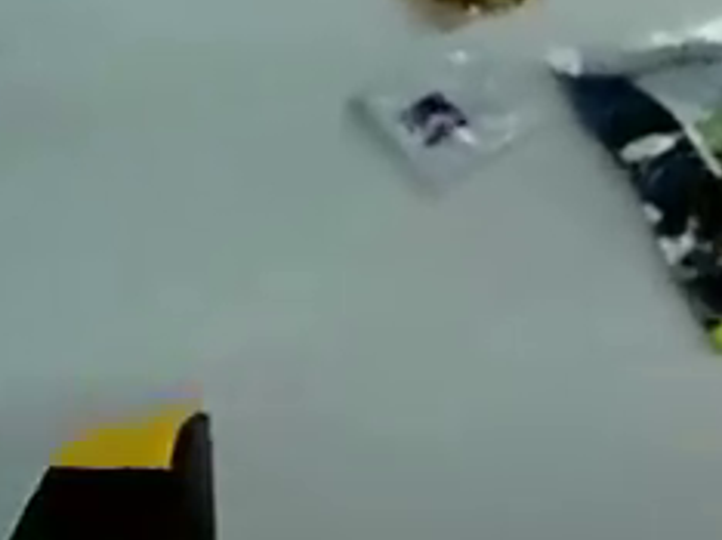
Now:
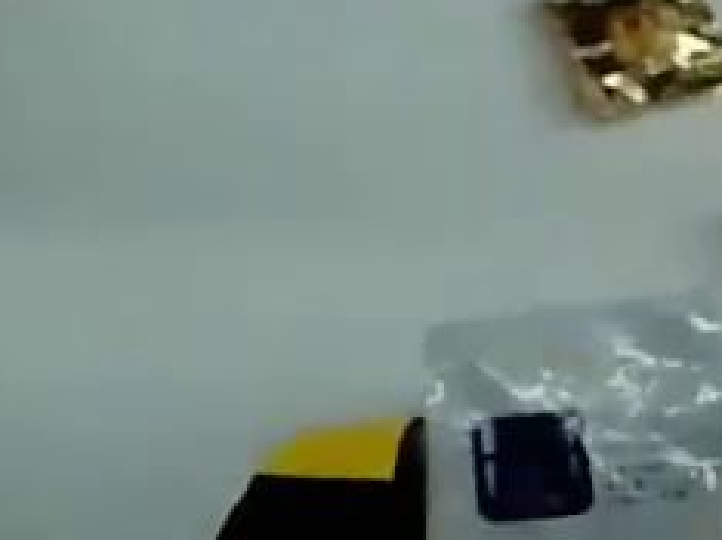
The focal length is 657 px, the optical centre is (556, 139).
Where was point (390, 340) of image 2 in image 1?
[343, 154]
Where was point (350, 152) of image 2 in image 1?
[291, 62]
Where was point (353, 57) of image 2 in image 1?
[277, 10]
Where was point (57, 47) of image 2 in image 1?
[33, 38]
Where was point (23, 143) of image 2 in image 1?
[24, 101]
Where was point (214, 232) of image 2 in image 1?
[206, 120]
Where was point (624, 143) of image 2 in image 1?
[467, 36]
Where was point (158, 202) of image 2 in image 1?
[157, 111]
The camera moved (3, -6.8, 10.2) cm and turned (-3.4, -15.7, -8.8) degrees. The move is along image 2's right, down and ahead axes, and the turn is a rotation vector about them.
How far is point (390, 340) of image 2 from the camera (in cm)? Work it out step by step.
Same point in image 1: (343, 154)
Lens distortion: too large to triangulate
Depth ≈ 15.7 cm
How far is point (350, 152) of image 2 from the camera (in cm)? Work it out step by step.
Same point in image 1: (291, 62)
Lens distortion: too large to triangulate
Depth ≈ 19.3 cm
